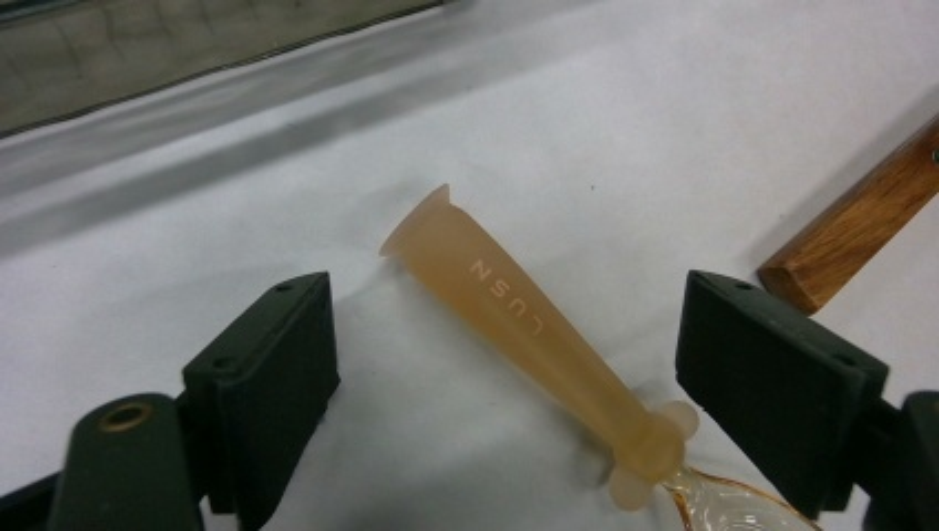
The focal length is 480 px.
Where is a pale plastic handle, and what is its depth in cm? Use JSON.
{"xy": [450, 255], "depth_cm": 10.0}
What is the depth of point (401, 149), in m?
0.12
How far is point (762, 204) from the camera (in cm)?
13.1
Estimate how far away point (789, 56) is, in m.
0.14
